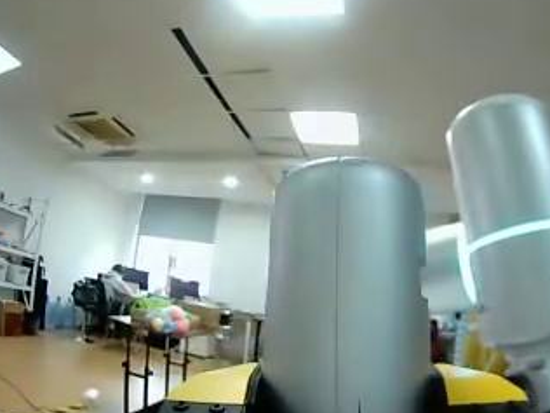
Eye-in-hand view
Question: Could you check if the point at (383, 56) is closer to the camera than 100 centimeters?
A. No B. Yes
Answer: A

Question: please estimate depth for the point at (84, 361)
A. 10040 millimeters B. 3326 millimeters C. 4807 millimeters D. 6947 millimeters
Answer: B

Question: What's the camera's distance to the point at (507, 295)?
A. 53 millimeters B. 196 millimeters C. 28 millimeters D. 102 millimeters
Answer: B

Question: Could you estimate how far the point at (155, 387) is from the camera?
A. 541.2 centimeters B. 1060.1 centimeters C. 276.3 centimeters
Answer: C

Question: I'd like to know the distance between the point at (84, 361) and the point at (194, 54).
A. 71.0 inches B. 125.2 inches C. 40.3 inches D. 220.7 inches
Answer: B

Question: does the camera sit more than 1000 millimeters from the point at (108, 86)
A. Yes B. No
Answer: A

